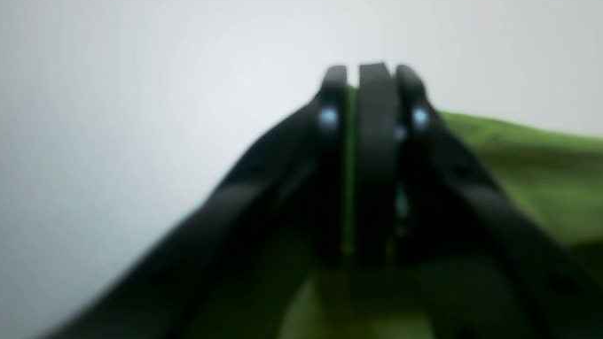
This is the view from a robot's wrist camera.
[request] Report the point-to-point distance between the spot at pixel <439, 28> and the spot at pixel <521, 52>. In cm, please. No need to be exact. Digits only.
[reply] 4
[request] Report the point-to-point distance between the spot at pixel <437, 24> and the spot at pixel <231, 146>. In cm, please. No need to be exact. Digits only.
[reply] 11
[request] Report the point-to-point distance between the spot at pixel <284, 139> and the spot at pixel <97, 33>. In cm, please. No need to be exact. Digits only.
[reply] 15
